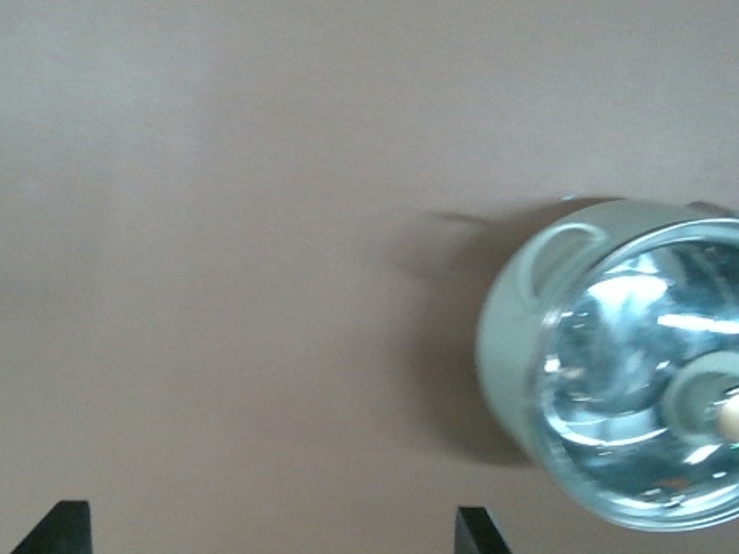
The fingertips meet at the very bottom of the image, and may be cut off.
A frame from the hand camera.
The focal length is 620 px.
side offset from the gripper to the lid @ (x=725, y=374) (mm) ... right 280
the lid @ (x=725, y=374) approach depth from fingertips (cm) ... 23.8
